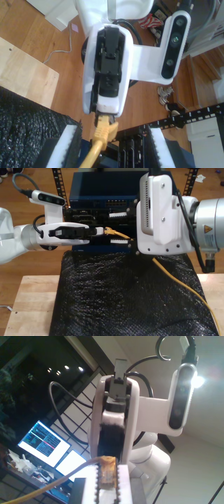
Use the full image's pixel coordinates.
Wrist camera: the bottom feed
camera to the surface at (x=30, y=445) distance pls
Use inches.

Roughly 101.1 in from the viewpoint.

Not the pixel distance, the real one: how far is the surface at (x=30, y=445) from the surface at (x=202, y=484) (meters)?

Roughly 2.544 m.

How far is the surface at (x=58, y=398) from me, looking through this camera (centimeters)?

It's about 340.2 cm away.

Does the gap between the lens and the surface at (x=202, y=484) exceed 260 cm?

yes

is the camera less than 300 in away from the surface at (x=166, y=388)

yes

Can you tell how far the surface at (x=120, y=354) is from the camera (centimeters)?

That's 338.4 cm.

